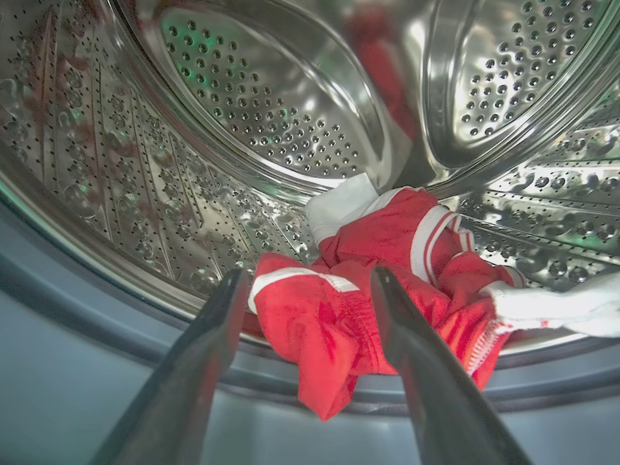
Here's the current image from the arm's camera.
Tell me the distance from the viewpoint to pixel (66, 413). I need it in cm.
12.4 cm
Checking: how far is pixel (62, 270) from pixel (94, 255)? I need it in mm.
19 mm
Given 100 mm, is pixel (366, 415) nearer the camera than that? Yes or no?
No
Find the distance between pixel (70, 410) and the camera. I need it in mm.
125 mm
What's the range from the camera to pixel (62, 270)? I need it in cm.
15.7 cm
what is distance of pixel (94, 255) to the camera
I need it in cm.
17.3 cm
